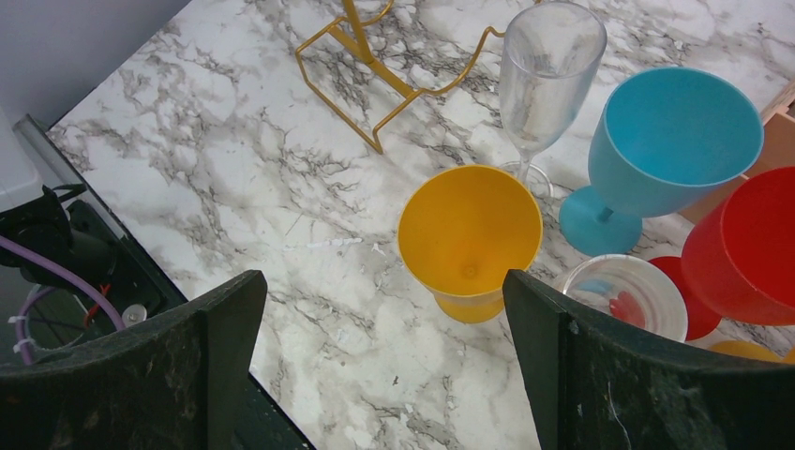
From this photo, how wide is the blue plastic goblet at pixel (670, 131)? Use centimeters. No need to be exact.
8 centimeters
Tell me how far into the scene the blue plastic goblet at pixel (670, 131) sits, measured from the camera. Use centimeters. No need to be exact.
28 centimeters
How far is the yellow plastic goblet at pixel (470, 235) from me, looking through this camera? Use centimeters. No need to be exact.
32 centimeters
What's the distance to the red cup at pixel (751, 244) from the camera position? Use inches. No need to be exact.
10 inches
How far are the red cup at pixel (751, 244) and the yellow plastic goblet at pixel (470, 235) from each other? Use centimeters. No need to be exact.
18 centimeters
